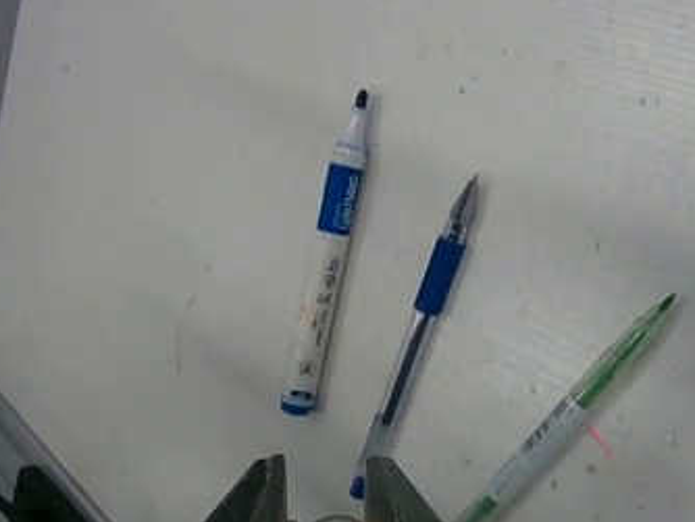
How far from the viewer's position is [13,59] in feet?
1.863

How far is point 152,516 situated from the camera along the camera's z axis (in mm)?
437

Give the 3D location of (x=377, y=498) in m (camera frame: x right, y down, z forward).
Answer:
(0.004, 0.034, 0.116)

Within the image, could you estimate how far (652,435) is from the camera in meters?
0.255

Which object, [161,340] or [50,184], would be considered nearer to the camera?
[161,340]

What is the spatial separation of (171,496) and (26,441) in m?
0.159

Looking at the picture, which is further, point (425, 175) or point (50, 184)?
point (50, 184)

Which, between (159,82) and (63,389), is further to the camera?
(63,389)

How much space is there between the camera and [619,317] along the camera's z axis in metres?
0.265

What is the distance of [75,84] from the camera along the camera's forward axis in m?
0.508

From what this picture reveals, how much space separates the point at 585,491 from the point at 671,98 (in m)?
0.129

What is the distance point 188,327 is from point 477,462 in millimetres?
183

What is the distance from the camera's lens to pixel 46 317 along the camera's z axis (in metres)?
0.525

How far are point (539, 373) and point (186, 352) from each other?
8.05 inches

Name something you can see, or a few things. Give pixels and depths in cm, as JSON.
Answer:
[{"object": "white marker", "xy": [331, 248], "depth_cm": 33.9}, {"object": "blue pen", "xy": [419, 323], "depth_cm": 31.3}, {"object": "green pen", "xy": [571, 412], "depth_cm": 26.9}]

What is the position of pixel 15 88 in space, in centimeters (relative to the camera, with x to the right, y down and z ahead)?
(-22.6, -11.7, 56.5)

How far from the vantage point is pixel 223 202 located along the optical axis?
15.97 inches

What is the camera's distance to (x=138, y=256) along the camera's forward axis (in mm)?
454
